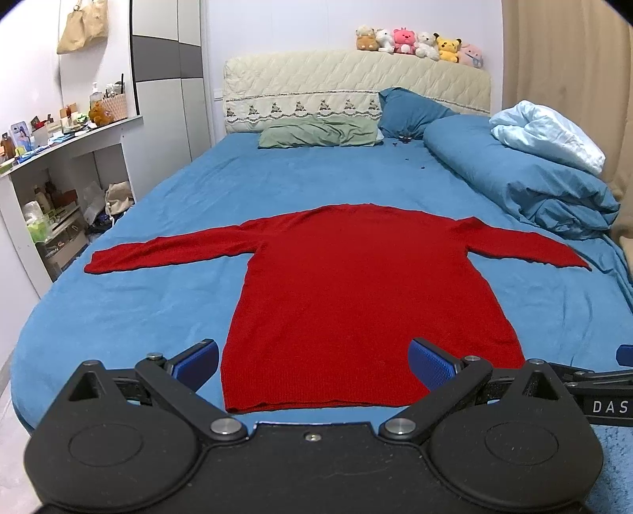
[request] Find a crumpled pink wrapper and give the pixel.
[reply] Can't see any crumpled pink wrapper
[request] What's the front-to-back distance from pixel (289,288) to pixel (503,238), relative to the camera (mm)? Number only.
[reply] 130
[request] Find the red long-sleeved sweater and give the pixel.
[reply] (348,292)
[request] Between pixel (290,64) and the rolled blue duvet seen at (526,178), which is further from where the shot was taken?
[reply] pixel (290,64)
